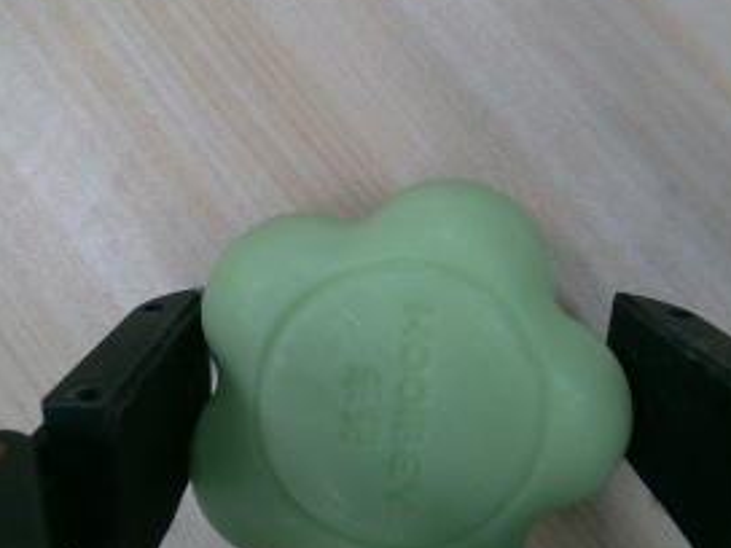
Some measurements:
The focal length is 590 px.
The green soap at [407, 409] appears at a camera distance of 3 inches.
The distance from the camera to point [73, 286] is 5 inches.
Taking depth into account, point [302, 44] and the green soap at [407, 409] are 3 inches apart.
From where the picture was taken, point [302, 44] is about 5 inches away.
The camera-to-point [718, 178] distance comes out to 4 inches.
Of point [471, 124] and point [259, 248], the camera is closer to point [259, 248].
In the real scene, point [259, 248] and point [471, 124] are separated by 2 inches, point to point.
